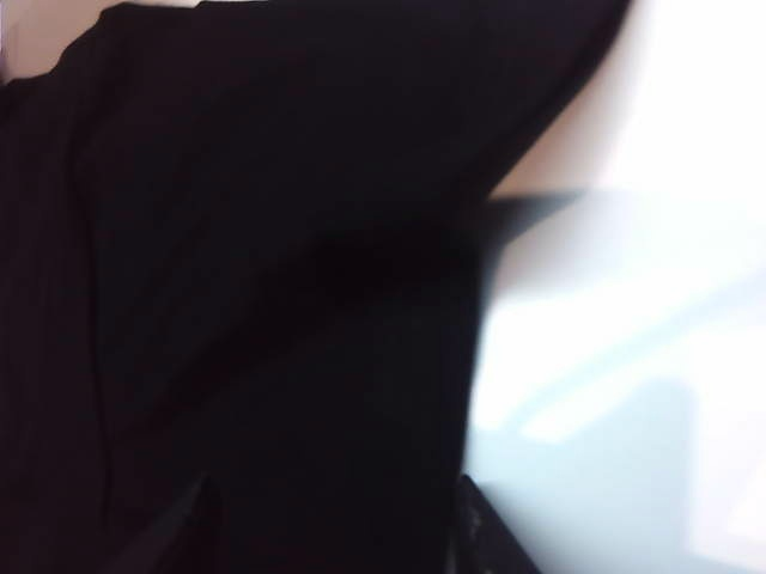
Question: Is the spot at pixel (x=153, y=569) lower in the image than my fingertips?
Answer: Yes.

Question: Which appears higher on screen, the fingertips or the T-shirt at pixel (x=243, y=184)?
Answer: The T-shirt at pixel (x=243, y=184).

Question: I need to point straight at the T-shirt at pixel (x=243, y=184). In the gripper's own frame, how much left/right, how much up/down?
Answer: Left 1.4 inches, up 0.9 inches.

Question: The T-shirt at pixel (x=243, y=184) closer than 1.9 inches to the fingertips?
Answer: No.

